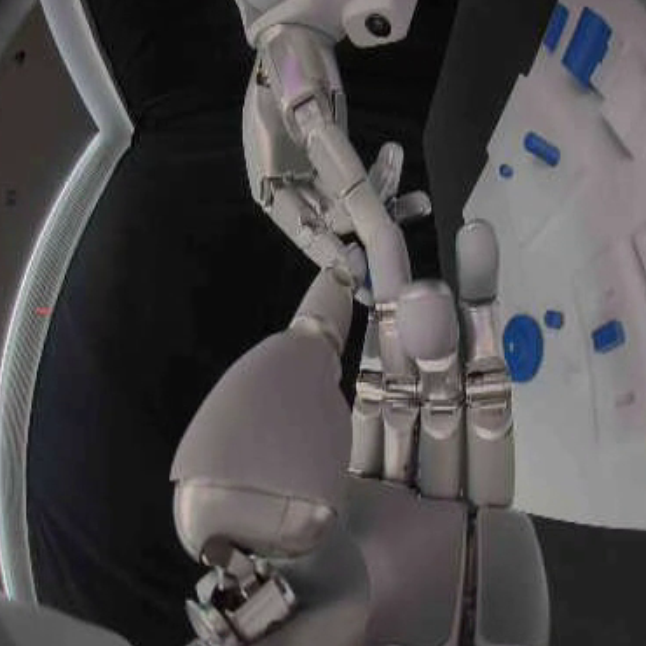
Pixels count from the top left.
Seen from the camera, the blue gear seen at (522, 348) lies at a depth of 18 cm.
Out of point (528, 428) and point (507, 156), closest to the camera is point (528, 428).
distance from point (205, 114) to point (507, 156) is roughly 121 cm
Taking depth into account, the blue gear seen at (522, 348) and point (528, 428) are 7 cm apart.
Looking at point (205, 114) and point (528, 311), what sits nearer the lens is point (528, 311).
